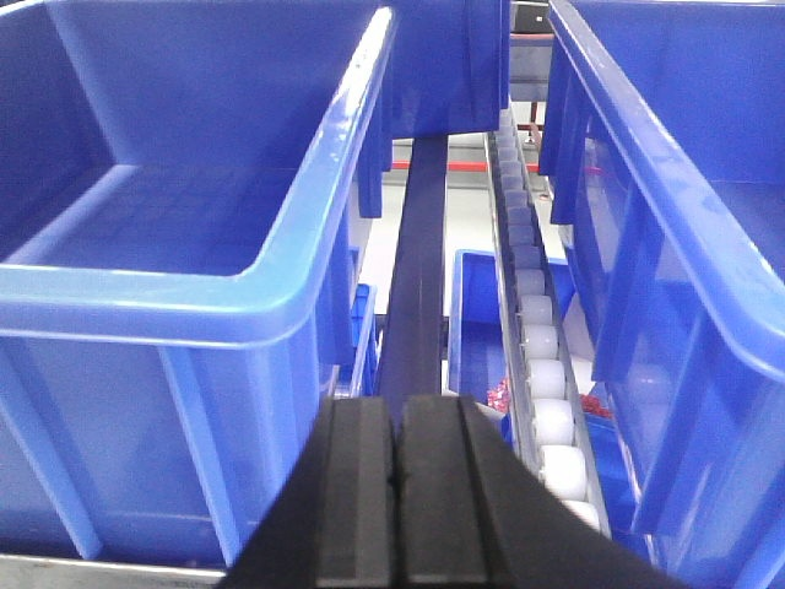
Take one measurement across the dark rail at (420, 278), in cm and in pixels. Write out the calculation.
Real size ≈ 3.8 cm
Edge pixels: (391, 277), (443, 279)
Size in pixels = √((443 − 391)² + (279 − 277)²) = 52 px
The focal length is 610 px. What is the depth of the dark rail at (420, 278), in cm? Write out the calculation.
Distance from the camera = focal length × real size / size in pixels = 610 × 3.8 / 52 = 44.6 cm
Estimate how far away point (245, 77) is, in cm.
56.9
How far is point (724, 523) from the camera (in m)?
0.22
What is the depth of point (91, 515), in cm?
25.2
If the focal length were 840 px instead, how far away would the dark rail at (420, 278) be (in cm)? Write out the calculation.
Distance from the camera = focal length × real size / size in pixels = 840 × 3.8 / 52 = 61.4 cm
